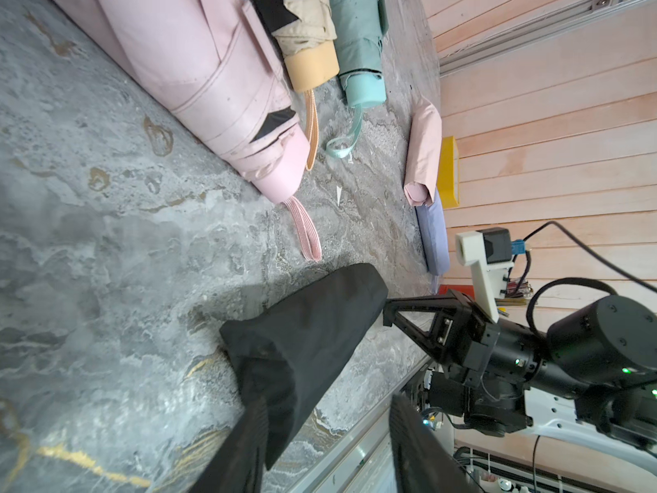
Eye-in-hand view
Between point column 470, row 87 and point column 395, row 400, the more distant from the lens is point column 470, row 87.
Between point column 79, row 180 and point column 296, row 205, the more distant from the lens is point column 296, row 205.
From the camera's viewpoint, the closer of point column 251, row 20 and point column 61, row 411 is point column 61, row 411.
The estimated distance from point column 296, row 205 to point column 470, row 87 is 32.9 inches.
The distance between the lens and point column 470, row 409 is 16.3 inches.
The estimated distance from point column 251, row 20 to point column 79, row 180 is 3.7 inches.
